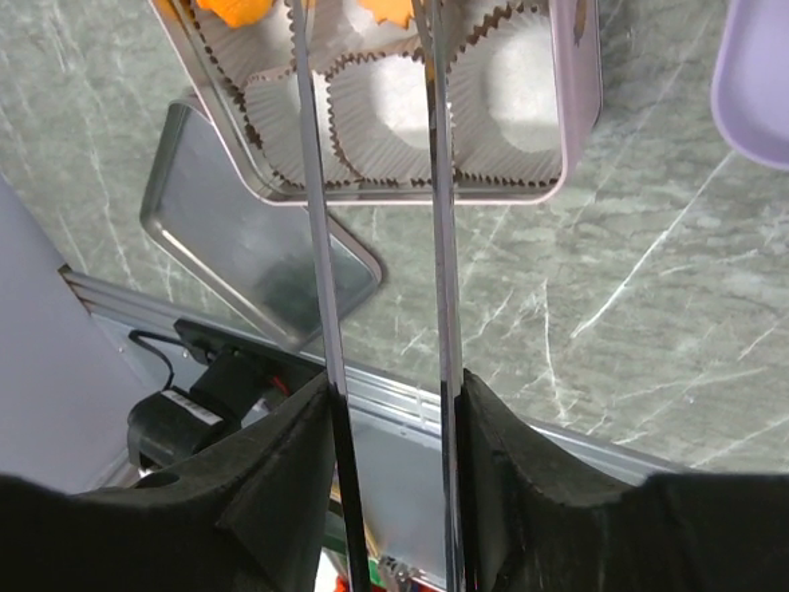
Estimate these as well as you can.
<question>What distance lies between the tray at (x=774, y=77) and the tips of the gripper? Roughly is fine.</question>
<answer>184 millimeters</answer>
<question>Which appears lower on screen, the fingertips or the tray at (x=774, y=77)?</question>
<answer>the fingertips</answer>
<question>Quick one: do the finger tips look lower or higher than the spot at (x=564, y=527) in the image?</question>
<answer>higher</answer>
